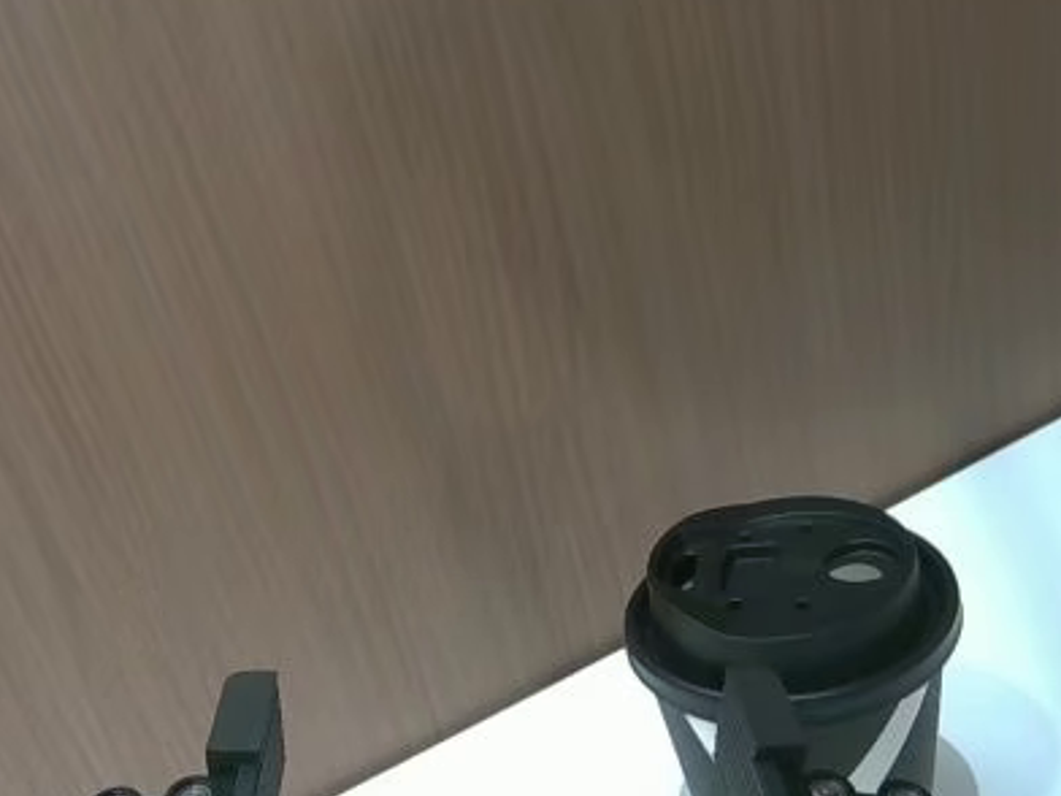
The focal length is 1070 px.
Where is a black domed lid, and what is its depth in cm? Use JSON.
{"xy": [810, 588], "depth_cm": 27.9}
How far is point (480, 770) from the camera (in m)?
0.418
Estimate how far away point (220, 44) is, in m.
0.328
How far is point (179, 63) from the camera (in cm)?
32.5
